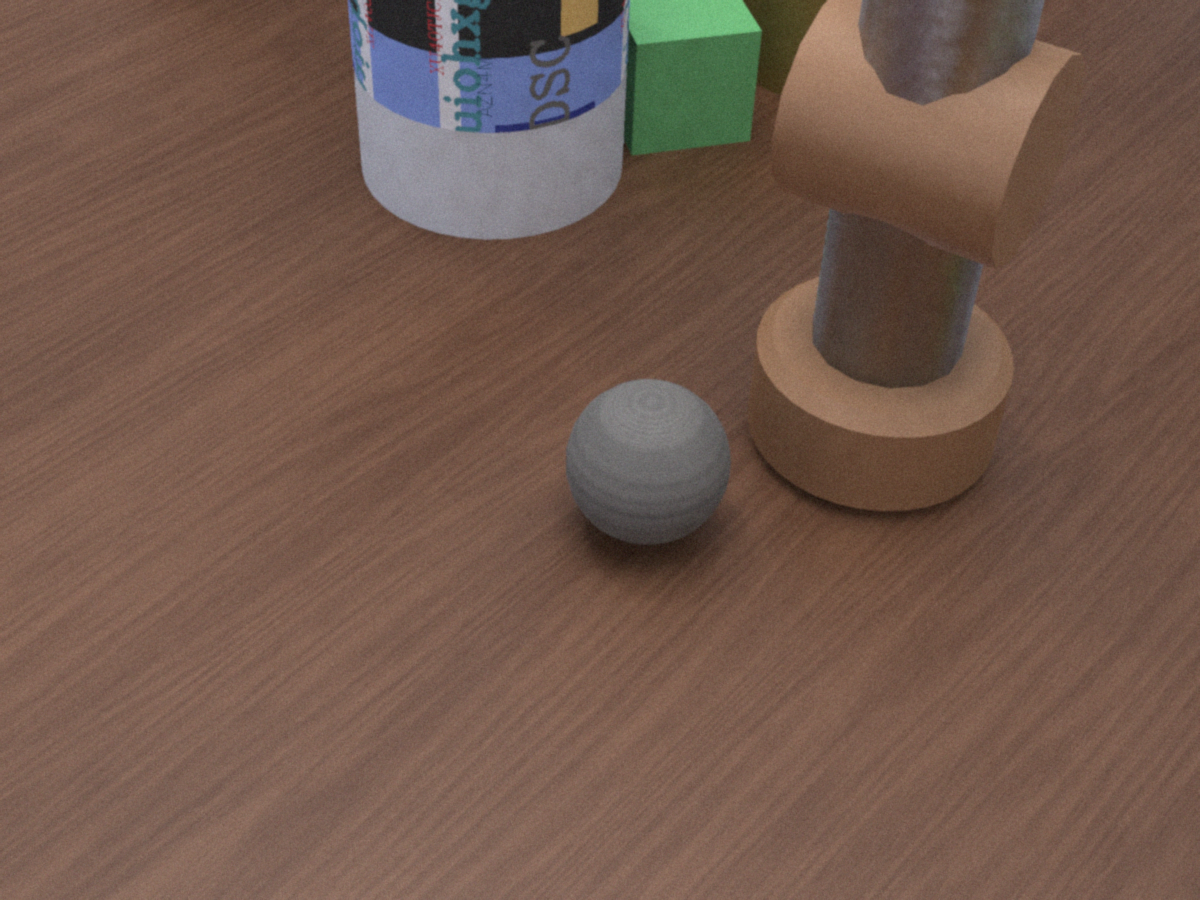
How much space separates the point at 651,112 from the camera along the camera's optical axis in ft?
1.852

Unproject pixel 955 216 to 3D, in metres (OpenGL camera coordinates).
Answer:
(0.082, 0.054, -0.386)

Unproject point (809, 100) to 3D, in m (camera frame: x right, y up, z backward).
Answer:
(0.049, 0.081, -0.391)

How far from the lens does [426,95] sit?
1.658ft

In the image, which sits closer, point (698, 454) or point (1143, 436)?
point (698, 454)

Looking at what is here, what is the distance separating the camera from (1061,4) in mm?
659

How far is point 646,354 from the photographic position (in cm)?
49.9

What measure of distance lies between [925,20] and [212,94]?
0.309 m

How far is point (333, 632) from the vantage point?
419 millimetres

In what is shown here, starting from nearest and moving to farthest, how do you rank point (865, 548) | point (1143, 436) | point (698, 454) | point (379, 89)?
point (698, 454) < point (865, 548) < point (1143, 436) < point (379, 89)

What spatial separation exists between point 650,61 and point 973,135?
195mm

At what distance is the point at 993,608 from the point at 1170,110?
261 millimetres

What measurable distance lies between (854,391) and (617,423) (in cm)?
6.5

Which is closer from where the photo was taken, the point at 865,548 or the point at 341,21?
the point at 865,548

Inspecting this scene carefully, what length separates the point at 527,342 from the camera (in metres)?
0.502

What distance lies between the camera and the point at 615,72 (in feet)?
1.722

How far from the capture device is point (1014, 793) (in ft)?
1.279
